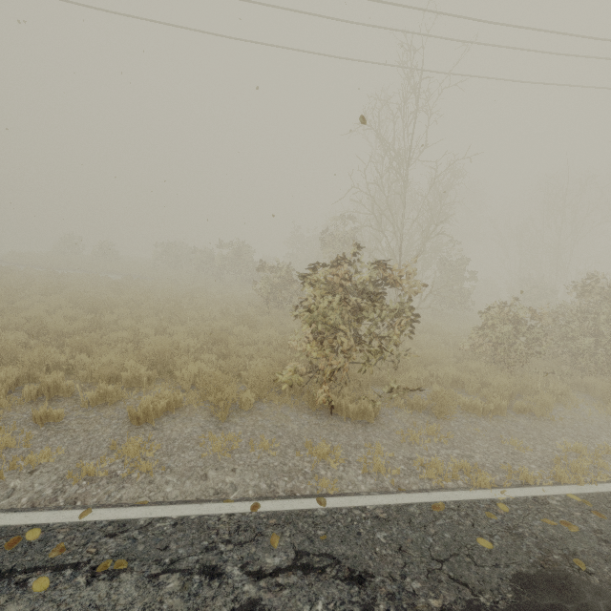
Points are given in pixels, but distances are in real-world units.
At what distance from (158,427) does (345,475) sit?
3.09 meters

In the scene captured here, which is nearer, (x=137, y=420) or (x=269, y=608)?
(x=269, y=608)

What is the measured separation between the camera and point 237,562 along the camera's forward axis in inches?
111

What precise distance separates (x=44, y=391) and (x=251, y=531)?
4757 mm

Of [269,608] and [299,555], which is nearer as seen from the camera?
[269,608]

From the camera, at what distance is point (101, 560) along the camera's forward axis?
271cm

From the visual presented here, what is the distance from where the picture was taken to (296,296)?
1434cm

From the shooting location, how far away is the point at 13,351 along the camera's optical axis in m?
7.02

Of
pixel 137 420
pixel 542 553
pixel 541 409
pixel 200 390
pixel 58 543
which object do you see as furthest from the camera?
pixel 541 409

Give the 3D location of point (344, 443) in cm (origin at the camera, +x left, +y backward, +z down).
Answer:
(-65, -512, 231)

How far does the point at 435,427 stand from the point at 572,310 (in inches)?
331

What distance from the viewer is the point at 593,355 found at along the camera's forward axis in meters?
9.62

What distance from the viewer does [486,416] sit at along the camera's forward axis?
6.59m

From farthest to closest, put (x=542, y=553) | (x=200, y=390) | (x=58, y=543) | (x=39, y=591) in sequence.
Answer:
(x=200, y=390) > (x=542, y=553) > (x=58, y=543) > (x=39, y=591)

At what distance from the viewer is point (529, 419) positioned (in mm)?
6656

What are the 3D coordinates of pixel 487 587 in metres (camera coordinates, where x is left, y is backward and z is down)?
(-1.66, -2.79, 2.58)

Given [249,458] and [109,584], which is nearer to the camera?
[109,584]

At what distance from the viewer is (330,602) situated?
2543 mm

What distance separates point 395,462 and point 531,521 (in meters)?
1.71

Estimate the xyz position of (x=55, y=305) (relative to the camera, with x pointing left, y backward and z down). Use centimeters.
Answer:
(900, -1102, -2)

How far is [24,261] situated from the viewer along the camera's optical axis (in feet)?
83.5
